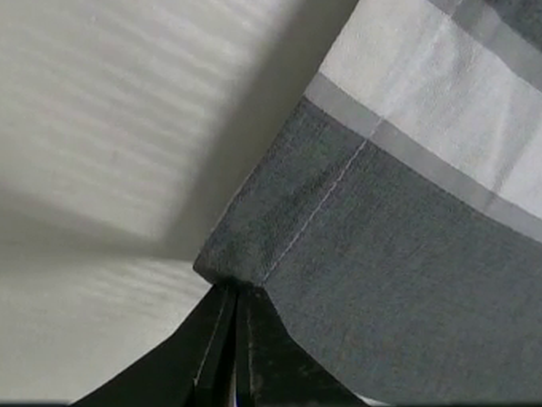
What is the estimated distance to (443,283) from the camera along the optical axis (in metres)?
0.18

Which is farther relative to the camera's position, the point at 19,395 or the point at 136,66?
the point at 19,395

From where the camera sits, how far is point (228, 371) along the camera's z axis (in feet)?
0.30

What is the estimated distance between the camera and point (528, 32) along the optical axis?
0.508ft

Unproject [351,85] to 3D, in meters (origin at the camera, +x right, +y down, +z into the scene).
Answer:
(0.019, -0.028, 0.150)

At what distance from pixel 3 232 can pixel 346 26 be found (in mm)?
90

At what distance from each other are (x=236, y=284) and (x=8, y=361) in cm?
6.0

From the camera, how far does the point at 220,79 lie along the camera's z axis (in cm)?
13.9

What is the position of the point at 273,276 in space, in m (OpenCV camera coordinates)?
(0.001, 0.019, 0.160)

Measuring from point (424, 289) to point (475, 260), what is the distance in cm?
1.8

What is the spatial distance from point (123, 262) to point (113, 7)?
0.06 meters

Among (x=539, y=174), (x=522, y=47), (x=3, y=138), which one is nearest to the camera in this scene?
(x=3, y=138)

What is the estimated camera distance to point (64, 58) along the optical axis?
4.96 inches

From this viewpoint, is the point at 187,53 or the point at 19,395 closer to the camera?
the point at 187,53

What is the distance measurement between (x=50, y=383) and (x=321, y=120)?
3.82 inches

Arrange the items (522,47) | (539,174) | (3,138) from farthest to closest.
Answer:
(539,174) > (522,47) > (3,138)

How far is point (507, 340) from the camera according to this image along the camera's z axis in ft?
0.67

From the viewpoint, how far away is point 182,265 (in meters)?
0.16

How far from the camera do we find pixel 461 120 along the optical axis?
0.16 metres

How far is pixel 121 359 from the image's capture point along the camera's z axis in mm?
164

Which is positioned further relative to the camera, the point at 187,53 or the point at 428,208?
the point at 428,208

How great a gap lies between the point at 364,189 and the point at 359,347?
0.05m

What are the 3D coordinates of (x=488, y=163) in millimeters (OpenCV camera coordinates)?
(59, -11, 170)
